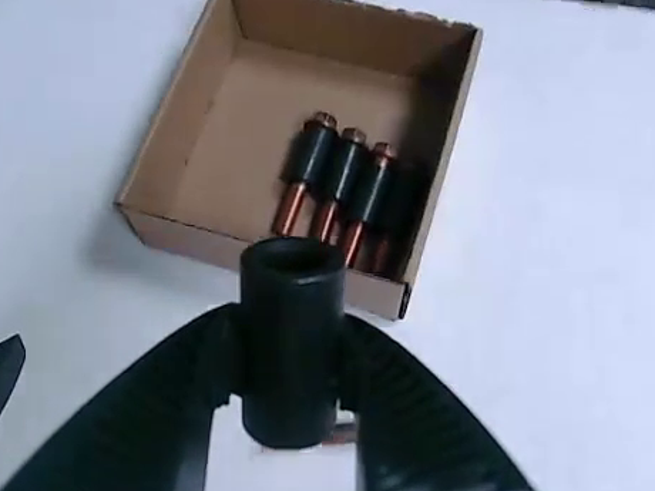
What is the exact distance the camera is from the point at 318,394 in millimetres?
130

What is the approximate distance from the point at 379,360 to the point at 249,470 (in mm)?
206

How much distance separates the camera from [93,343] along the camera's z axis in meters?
0.326

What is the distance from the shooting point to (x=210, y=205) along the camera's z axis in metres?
0.358

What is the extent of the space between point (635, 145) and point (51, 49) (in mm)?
349

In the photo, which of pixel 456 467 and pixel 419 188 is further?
pixel 419 188

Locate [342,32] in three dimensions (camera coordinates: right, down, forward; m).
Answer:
(0.009, -0.124, 0.373)

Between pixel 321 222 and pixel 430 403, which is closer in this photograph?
pixel 430 403

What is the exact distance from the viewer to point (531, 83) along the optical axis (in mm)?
379

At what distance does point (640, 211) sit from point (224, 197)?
0.225 metres

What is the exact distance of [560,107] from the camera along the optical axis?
0.371 metres

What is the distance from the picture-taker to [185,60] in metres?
0.346

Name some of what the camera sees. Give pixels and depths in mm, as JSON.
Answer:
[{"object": "upright black sleeve", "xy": [291, 336], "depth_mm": 123}, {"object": "box", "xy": [185, 144], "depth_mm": 364}]

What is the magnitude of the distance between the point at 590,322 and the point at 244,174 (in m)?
0.199

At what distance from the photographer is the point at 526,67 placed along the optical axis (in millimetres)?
383

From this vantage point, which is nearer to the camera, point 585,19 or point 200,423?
point 200,423

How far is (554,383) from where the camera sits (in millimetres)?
315

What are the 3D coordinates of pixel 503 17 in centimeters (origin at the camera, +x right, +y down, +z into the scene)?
(10.8, -14.0, 39.7)
